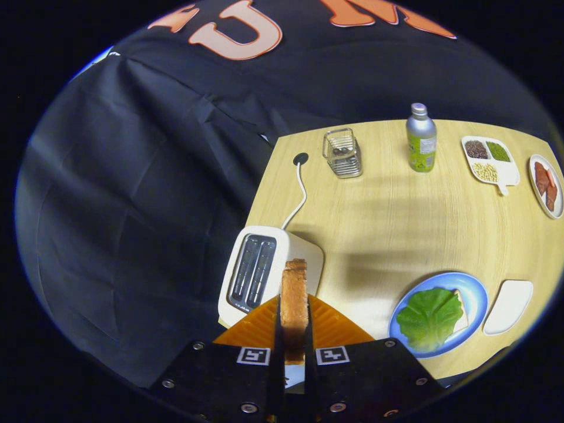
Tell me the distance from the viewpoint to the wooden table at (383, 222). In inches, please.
That's 14.9 in.

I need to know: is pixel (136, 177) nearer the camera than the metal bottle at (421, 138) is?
No.

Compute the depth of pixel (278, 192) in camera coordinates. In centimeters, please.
61.3 cm.

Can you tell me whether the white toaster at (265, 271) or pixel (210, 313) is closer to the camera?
That's the white toaster at (265, 271).

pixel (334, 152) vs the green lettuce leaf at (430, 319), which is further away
Pixel (334, 152), I'd say.

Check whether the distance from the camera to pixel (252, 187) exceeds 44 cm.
Yes.

